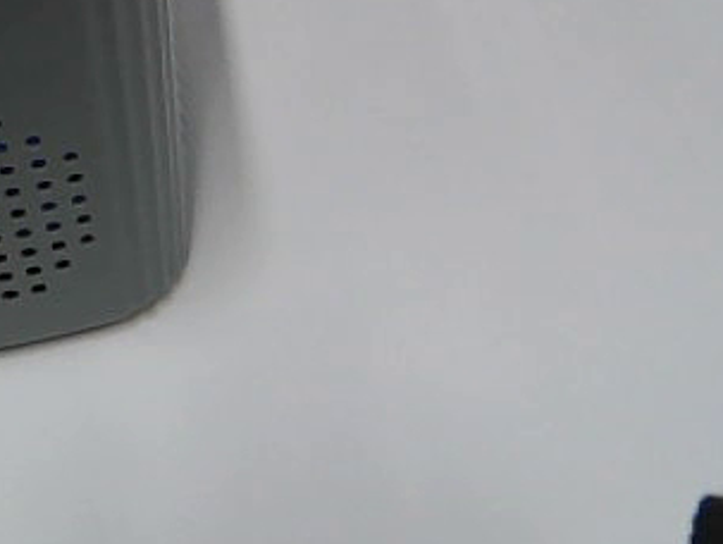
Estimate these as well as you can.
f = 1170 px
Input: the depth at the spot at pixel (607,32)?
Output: 57.1 cm
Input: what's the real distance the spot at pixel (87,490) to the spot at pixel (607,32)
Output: 32.8 cm
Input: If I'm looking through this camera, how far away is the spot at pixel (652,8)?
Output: 58.2 cm
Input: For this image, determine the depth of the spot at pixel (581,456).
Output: 42.0 cm
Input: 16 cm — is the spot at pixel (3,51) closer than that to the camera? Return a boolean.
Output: False
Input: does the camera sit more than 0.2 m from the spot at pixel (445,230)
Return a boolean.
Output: True
